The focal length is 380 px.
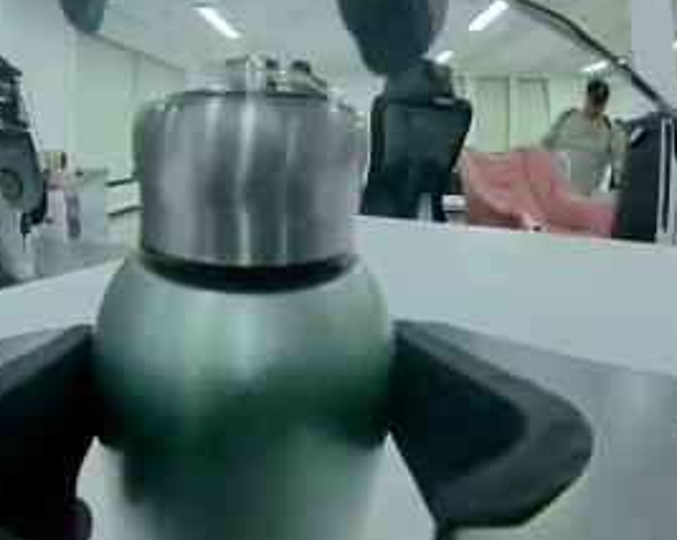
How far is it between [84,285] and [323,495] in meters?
0.266

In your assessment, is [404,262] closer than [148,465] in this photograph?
No

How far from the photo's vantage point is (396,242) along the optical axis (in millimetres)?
495

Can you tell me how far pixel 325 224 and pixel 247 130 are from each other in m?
0.028

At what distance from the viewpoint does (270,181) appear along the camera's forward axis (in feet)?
0.243

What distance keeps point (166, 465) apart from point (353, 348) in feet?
0.168

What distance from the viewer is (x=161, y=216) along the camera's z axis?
0.077 metres

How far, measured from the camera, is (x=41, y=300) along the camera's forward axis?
0.230 metres

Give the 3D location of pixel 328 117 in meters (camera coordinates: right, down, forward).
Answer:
(-0.001, -0.032, 0.078)

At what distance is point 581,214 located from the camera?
1.718 metres

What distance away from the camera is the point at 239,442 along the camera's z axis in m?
0.083

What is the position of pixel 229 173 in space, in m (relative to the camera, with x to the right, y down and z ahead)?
(-0.021, -0.018, 0.071)

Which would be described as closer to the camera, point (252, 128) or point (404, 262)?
point (252, 128)

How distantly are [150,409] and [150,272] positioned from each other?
3.1 centimetres

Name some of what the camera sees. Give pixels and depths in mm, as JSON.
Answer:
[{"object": "steel travel cup", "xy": [239, 376], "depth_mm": 79}]

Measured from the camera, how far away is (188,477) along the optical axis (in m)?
0.085

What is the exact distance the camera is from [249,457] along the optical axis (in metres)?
0.085
